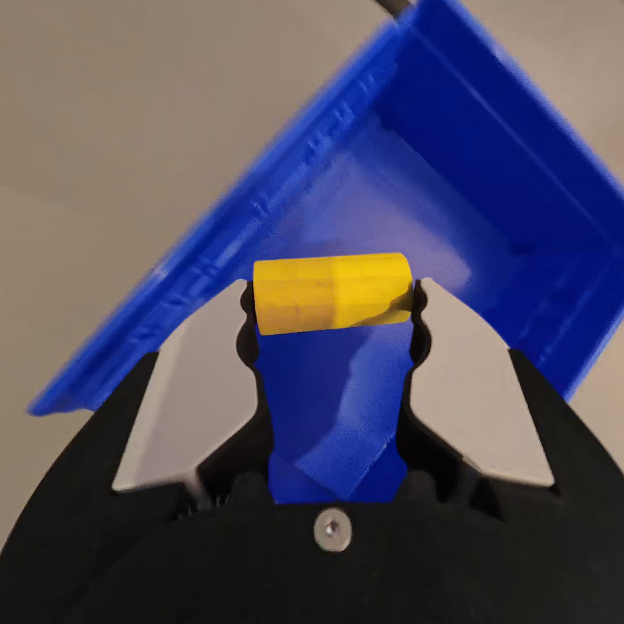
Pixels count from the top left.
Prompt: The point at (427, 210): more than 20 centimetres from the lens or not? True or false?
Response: True

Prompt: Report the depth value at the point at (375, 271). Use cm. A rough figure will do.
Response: Close to 13 centimetres.

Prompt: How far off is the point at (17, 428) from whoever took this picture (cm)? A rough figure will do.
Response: The point at (17, 428) sits about 24 centimetres away.

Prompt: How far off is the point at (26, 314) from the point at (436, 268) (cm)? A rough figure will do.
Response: ~30 centimetres

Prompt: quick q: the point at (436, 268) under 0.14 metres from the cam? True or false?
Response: False

